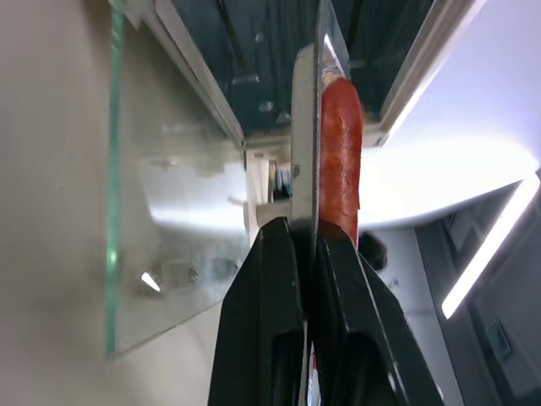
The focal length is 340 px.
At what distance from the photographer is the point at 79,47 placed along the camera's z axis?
0.499 feet

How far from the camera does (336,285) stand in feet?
0.208

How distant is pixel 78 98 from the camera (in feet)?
0.494

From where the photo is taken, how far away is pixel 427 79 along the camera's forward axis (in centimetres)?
26.4

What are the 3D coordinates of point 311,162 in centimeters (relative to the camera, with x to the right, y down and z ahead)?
(1.0, -1.0, 8.0)

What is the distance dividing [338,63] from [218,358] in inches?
4.51

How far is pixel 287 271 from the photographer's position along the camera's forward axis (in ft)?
0.218

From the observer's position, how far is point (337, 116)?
0.366ft

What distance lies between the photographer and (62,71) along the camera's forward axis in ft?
0.469

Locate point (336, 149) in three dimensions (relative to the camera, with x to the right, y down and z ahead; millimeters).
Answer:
(22, -18, 109)

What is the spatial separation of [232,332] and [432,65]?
0.834 feet

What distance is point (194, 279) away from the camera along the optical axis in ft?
0.845

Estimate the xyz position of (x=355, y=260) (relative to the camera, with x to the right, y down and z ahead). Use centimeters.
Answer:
(1.8, 1.2, 6.9)

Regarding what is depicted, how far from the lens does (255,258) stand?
7.3 centimetres
